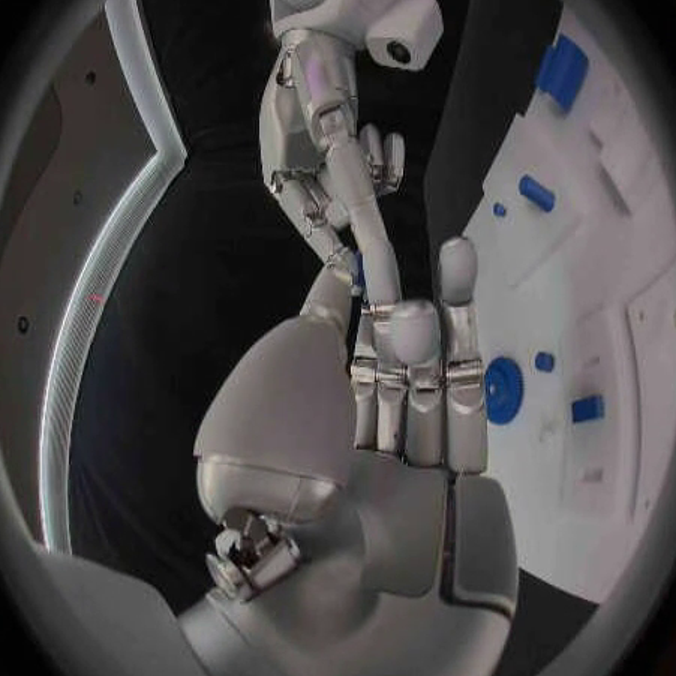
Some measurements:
Measured from the camera, the farther of the spot at pixel (487, 299) and the spot at pixel (496, 381) is the spot at pixel (487, 299).
Measured from the camera, the farther of the spot at pixel (513, 224) and the spot at pixel (483, 324) is the spot at pixel (483, 324).
Measured from the camera, the farther of the spot at pixel (478, 138) and the spot at pixel (504, 445) is the spot at pixel (478, 138).
The spot at pixel (504, 269) lies at roughly 0.20m from the camera.
As the crow flies, the spot at pixel (478, 138) to the spot at pixel (504, 445) is 0.39m.
Measured in 3D, the distance from the spot at pixel (487, 299) to the spot at pixel (483, 324) is 0.03m.
